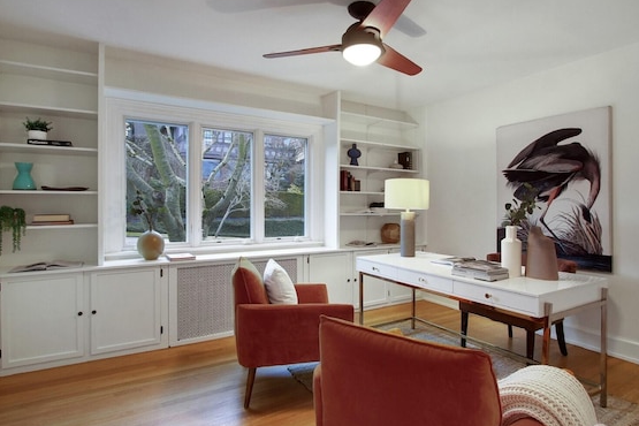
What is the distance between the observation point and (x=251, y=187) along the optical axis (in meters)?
4.16

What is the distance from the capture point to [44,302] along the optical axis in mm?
2808

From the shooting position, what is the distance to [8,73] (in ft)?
9.54

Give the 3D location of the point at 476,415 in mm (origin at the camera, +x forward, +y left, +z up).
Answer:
(999, -429, -552)

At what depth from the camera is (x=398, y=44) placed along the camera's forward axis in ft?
9.53

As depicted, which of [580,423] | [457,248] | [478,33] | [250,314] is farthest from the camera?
[457,248]

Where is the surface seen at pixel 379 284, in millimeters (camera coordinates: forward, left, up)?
(4411, -728, -868)

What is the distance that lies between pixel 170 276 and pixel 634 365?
3859 mm

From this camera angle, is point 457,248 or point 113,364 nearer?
point 113,364

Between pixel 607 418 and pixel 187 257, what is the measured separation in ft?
10.7

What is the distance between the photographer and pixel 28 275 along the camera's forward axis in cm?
274

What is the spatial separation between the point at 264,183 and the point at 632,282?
3.54m

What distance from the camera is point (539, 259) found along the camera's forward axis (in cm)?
224

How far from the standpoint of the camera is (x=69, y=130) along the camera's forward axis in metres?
3.15

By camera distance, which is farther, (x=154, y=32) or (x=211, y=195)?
(x=211, y=195)

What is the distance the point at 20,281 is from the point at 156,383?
4.15 ft

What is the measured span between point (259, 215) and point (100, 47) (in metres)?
2.12

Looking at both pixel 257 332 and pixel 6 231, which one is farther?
pixel 6 231

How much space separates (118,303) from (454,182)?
3735mm

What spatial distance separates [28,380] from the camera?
2652 millimetres

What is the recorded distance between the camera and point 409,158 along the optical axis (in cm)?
479

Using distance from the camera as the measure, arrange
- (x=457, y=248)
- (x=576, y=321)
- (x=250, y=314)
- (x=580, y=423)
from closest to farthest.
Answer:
(x=580, y=423) < (x=250, y=314) < (x=576, y=321) < (x=457, y=248)

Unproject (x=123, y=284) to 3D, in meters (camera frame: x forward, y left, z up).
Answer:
(3.07, 1.62, -0.59)
